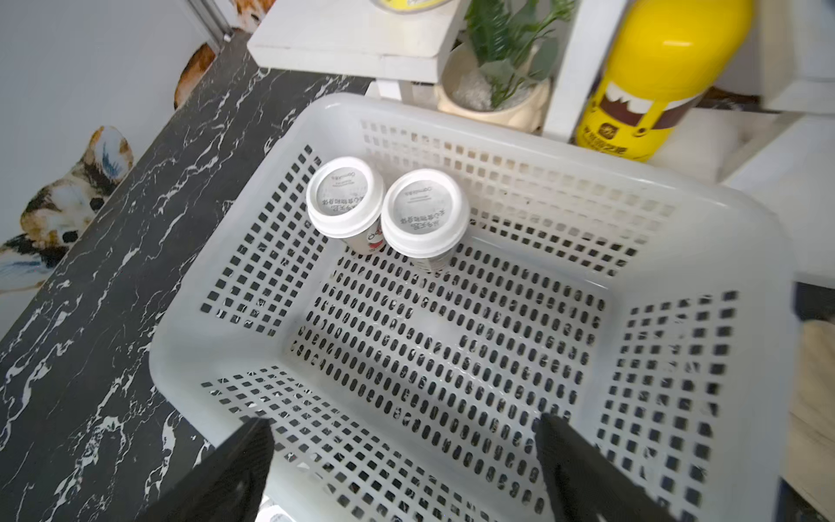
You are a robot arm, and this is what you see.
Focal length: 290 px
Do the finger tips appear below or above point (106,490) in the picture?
above

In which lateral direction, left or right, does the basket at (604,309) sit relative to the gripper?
right

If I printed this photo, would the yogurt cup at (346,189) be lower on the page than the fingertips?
no

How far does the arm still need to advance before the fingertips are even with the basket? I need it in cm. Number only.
15.0

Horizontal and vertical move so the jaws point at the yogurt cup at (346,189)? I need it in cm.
left 5.4, then up 2.6

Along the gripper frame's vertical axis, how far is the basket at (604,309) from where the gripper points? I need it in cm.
down 5.8

